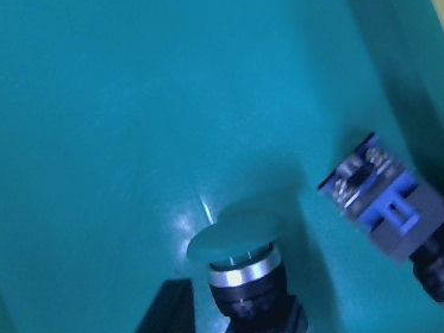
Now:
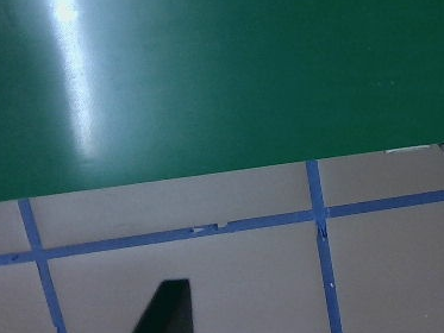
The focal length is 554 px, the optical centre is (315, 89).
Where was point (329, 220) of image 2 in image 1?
out of view
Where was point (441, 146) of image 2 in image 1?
out of view
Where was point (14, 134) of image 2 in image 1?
out of view
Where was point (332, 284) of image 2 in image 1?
out of view
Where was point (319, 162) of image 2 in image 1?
out of view
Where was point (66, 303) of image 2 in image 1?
out of view
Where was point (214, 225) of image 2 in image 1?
out of view
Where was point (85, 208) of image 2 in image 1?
out of view
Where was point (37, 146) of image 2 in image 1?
out of view
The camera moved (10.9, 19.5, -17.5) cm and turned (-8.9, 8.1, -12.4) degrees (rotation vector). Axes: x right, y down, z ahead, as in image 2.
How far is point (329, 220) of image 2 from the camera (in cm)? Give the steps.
Match in image 1: out of view, so can't triangulate
Depth by eye ≈ 47.8 cm
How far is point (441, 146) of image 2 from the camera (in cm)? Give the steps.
Match in image 1: out of view, so can't triangulate
Depth by eye ≈ 39.3 cm
